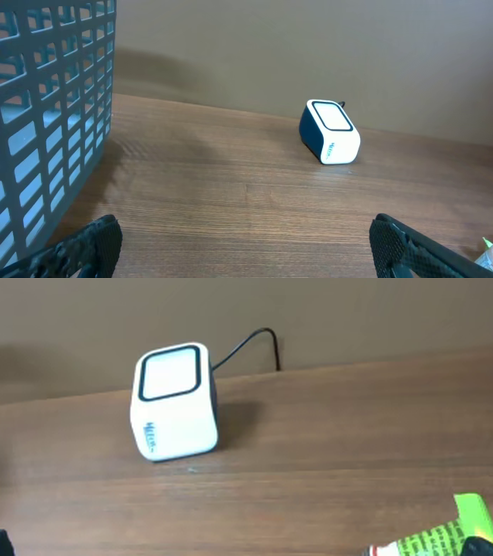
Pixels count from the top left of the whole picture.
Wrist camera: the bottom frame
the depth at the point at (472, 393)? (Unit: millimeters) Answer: Around 487 millimetres
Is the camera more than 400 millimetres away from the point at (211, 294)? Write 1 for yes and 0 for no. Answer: 1
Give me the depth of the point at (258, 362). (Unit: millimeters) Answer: Around 650 millimetres
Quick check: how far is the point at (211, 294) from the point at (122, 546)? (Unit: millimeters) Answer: Around 354 millimetres
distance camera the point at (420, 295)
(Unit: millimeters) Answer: Around 560 millimetres
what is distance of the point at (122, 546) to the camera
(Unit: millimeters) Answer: Around 397 millimetres
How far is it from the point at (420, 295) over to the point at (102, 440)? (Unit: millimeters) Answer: Around 433 millimetres
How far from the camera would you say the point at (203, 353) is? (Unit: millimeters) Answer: Around 523 millimetres
